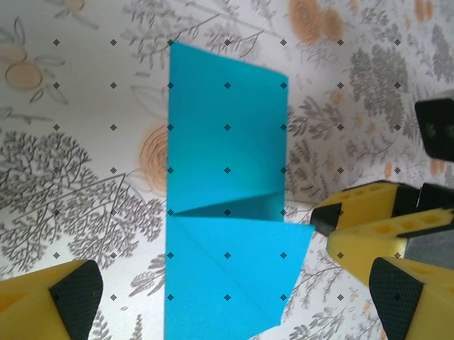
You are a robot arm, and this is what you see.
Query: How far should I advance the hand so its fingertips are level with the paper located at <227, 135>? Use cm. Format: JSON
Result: {"estimate_cm": 10.6}
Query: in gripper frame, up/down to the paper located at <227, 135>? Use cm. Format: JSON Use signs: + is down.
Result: {"down_cm": -1.2}
